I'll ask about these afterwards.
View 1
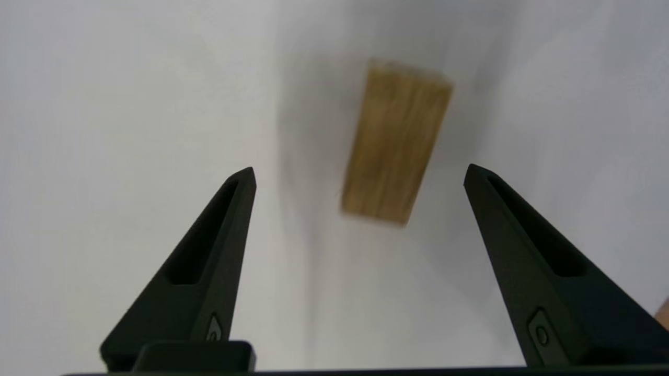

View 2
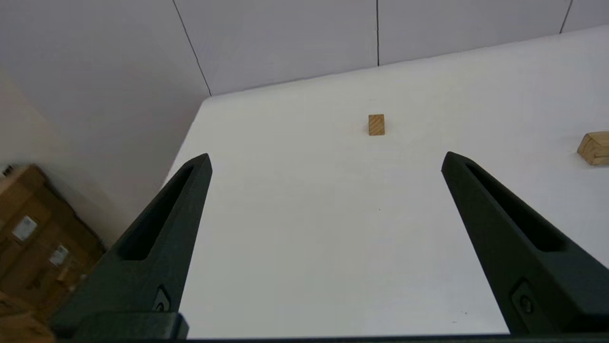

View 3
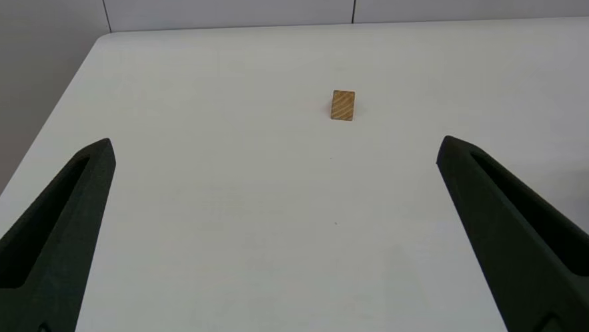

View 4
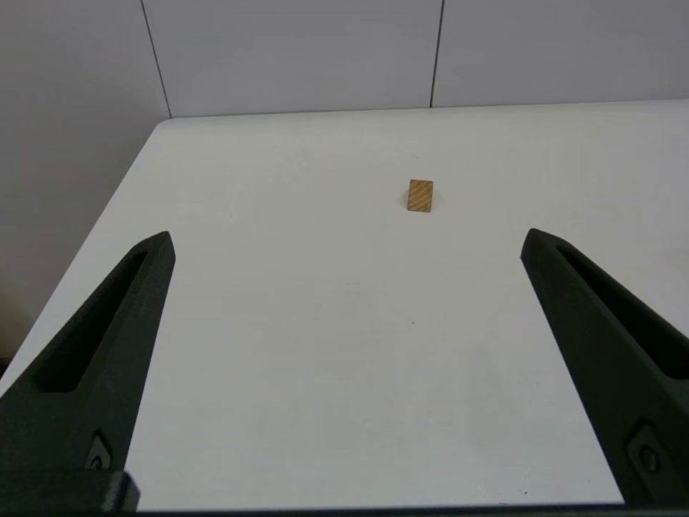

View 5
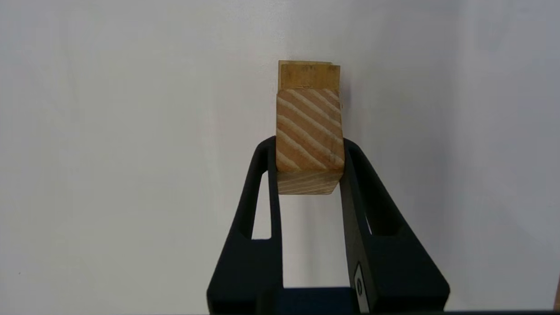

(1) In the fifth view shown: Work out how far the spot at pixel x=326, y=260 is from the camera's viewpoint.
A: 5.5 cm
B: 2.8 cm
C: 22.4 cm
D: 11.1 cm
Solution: C: 22.4 cm
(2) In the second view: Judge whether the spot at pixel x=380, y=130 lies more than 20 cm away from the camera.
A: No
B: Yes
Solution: B: Yes
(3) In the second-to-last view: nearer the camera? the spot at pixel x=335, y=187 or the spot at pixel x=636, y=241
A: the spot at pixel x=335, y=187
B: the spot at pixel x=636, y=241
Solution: B: the spot at pixel x=636, y=241
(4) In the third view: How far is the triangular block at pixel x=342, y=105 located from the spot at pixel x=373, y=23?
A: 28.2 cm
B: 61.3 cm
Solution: A: 28.2 cm
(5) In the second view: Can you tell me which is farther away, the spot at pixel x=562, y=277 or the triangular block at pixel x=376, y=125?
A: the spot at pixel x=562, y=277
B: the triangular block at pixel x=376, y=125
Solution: B: the triangular block at pixel x=376, y=125
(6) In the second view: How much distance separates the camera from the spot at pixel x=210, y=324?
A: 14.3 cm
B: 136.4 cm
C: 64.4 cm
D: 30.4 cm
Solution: D: 30.4 cm
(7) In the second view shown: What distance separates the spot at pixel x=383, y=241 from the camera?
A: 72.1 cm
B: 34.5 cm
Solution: B: 34.5 cm
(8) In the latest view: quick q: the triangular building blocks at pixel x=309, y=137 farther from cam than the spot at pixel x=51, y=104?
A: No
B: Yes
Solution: A: No
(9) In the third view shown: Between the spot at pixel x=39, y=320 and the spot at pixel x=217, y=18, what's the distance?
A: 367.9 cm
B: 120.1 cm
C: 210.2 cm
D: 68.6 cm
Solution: D: 68.6 cm
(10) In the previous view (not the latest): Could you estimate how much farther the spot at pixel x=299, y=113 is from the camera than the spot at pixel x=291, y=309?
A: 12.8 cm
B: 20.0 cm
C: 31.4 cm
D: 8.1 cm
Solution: C: 31.4 cm
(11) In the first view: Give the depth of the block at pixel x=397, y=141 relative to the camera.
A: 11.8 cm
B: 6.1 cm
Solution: A: 11.8 cm
